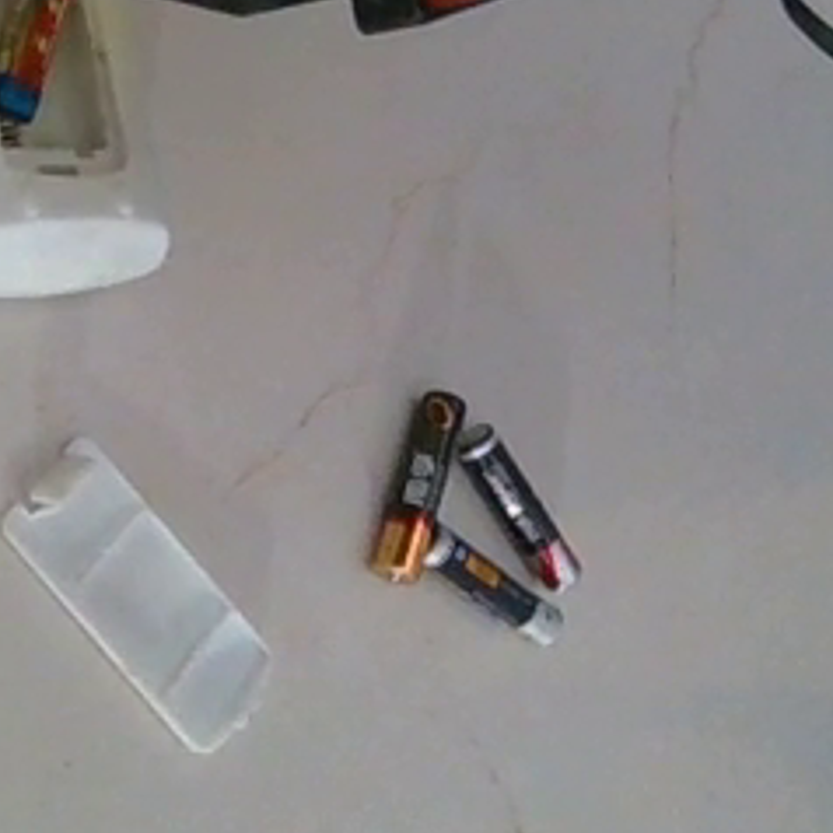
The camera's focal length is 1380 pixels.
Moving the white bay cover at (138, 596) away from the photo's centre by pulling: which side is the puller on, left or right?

Left.

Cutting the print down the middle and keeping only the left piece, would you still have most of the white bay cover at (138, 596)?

Yes.

